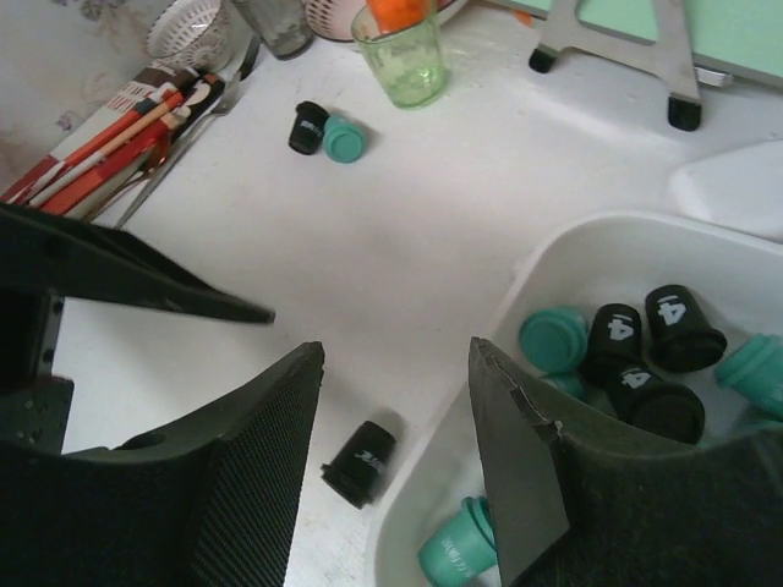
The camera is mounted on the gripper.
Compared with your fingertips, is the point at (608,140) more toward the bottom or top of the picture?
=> top
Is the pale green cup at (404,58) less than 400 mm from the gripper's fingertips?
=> yep
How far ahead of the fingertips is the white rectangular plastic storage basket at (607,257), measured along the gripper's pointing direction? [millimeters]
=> 110
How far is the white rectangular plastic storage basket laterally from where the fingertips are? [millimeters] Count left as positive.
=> -126
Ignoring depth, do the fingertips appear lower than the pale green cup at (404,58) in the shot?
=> yep
